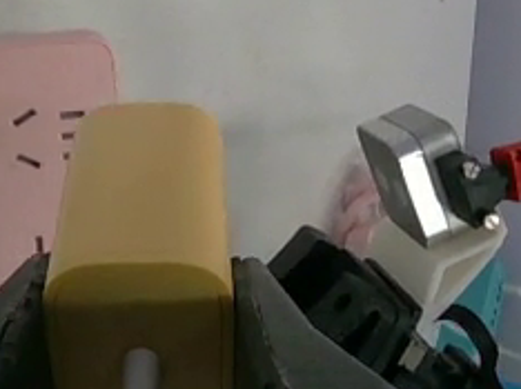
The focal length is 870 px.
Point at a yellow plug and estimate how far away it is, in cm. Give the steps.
Location: (141, 265)
Edge pixels: (47, 280), (230, 280)
Size in pixels = 230 − 47 = 183 px
Real size ≈ 2.5 cm
Distance = focal length × real size ÷ size in pixels = 870 × 2.5 ÷ 183 = 11.9 cm
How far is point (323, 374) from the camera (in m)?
0.092
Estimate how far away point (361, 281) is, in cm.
28.5
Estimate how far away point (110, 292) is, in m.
0.120
